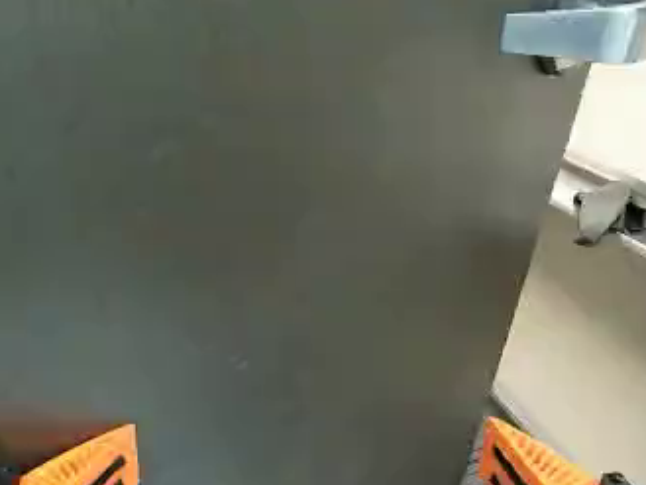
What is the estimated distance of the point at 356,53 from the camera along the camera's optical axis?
19.8cm

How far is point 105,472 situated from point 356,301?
0.153 metres

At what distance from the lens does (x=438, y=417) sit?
1.410ft

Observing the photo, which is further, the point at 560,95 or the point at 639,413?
the point at 639,413

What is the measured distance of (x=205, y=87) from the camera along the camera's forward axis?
0.509ft

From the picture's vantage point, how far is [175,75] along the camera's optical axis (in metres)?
0.147

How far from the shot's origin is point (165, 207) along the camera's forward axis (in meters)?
0.157

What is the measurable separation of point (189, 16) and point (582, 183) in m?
0.842

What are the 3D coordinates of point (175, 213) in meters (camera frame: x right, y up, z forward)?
(-0.051, 0.010, 0.160)

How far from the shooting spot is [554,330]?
1100mm

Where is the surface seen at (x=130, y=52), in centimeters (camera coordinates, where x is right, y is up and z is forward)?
(-5.4, 5.2, 13.7)

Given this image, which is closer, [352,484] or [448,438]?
[352,484]

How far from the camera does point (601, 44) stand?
22.9cm

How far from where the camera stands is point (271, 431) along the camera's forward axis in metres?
0.242

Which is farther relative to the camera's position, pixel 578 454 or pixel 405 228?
pixel 578 454

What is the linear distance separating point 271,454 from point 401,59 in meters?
0.209

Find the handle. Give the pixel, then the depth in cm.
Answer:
[611, 14], 22.3 cm

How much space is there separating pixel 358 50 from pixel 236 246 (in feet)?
0.295
